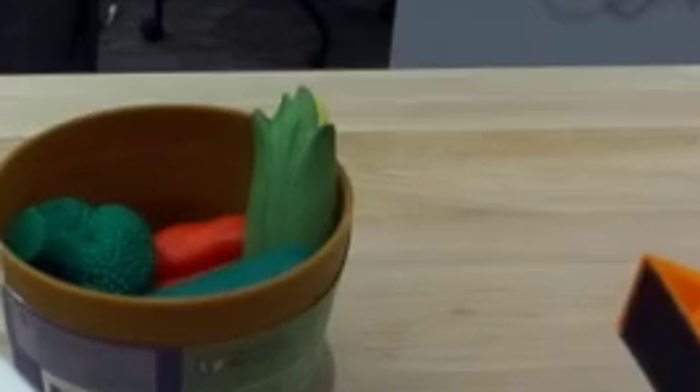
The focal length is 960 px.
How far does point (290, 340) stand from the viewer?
34.0 centimetres

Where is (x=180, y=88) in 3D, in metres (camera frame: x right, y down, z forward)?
(-0.115, -0.073, 0.644)

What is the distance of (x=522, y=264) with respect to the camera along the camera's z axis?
50.5cm

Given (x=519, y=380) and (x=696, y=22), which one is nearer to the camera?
(x=519, y=380)

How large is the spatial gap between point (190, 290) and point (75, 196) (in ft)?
0.320

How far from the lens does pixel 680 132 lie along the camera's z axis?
63.7 centimetres

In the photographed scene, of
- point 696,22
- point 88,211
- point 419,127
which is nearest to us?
point 88,211

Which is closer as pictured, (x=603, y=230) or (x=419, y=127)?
(x=603, y=230)

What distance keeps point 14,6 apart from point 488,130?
676 millimetres

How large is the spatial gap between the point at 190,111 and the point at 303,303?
11.8 cm

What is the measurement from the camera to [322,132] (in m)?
0.362

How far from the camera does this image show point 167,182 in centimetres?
42.6

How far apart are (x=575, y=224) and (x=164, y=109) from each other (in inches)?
9.55

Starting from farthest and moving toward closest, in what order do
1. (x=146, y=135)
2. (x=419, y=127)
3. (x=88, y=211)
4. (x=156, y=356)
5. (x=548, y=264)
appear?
(x=419, y=127)
(x=548, y=264)
(x=146, y=135)
(x=88, y=211)
(x=156, y=356)

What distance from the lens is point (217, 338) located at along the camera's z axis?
31.6cm

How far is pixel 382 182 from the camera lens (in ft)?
1.839

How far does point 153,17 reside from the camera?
2873 mm

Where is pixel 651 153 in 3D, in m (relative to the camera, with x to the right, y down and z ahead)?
(0.175, -0.024, 0.612)

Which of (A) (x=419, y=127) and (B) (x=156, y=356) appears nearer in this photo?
(B) (x=156, y=356)

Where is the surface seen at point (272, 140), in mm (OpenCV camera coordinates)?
(-30, -21, 368)

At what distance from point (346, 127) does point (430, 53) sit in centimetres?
109.0

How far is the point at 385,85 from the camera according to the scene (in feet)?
2.177

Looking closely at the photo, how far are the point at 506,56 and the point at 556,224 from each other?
1.168 meters
